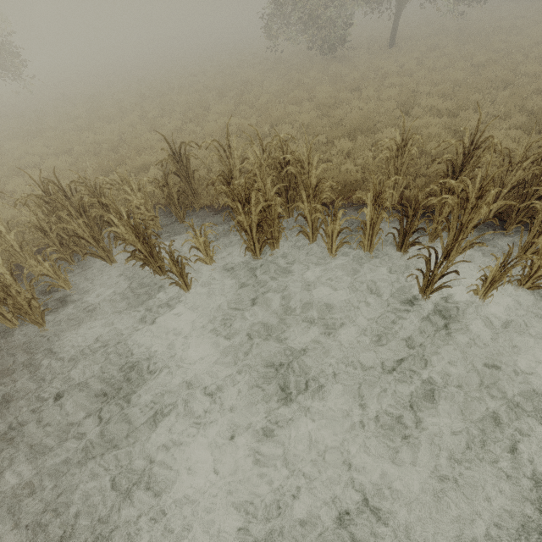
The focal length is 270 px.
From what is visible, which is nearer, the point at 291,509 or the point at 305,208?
the point at 291,509

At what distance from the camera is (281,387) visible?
12.9ft

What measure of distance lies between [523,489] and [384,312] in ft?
8.09

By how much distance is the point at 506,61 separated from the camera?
11.7 meters

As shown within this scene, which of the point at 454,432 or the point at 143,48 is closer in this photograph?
the point at 454,432

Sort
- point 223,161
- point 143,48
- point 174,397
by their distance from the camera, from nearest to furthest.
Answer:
point 174,397 → point 223,161 → point 143,48

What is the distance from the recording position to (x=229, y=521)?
299cm

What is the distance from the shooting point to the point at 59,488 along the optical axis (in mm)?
3348

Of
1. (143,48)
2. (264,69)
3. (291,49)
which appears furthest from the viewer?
(143,48)

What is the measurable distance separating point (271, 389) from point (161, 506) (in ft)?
5.90

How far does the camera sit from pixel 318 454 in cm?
332

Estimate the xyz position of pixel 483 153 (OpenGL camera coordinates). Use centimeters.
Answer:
(379, 208, -482)

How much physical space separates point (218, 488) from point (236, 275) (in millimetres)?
3413

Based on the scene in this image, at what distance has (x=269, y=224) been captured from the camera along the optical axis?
524cm

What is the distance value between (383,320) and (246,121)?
1006 centimetres

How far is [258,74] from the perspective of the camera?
1633 cm

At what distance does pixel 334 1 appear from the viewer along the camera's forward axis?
1585cm

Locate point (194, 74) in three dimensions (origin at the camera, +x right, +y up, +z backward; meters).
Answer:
(-5.71, 14.62, -20.20)

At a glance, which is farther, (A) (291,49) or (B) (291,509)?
(A) (291,49)

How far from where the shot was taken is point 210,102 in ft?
49.0

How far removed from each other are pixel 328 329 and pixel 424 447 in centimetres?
191

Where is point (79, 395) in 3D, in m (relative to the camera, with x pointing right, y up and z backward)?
(-2.95, -1.91, -4.16)

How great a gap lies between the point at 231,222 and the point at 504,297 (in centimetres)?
559
